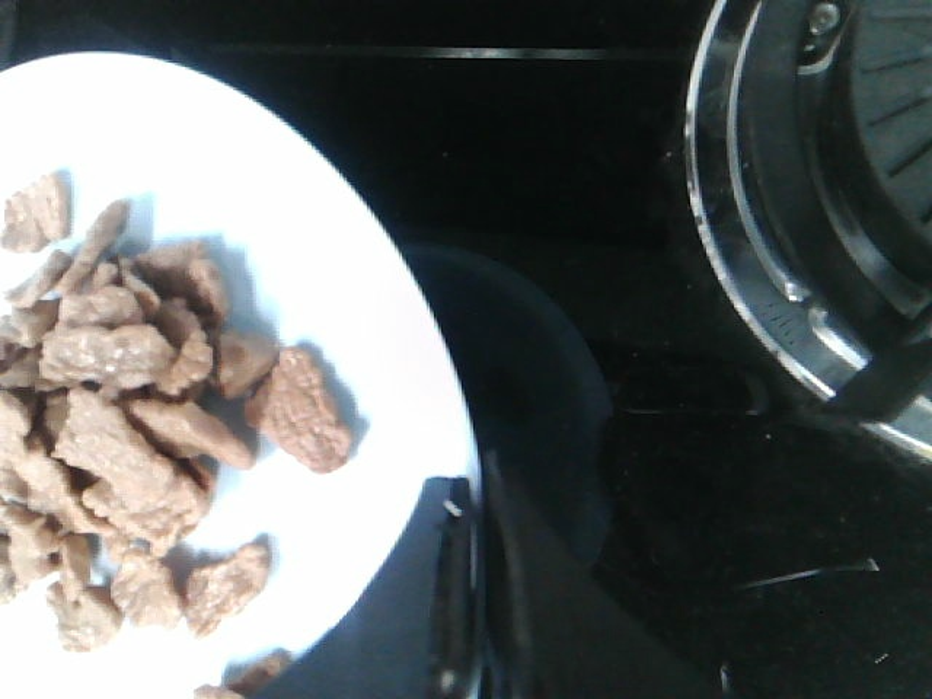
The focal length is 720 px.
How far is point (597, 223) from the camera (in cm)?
20.6
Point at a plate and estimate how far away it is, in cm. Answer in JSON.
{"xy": [147, 130], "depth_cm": 13.9}
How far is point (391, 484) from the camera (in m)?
0.132
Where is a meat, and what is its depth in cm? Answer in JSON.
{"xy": [293, 408], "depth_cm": 13.8}
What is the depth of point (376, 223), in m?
0.122
